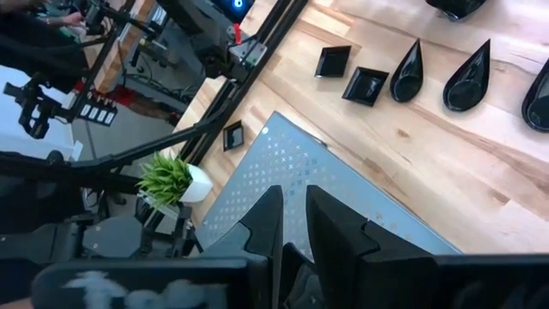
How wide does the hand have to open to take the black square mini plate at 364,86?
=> approx. 5.6 centimetres
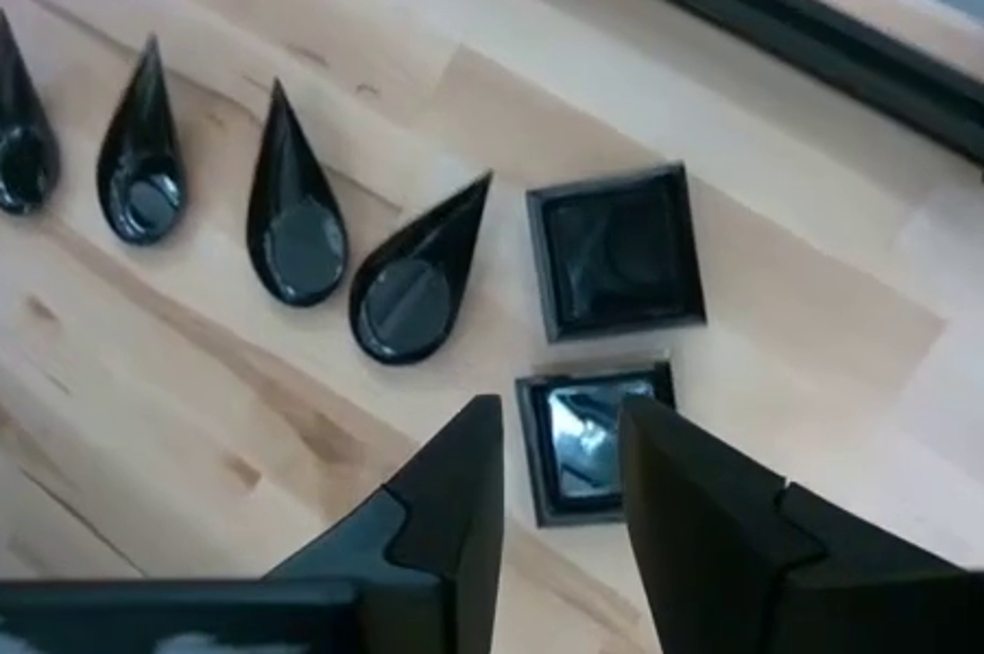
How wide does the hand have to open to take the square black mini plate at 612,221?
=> approx. 6.2 centimetres
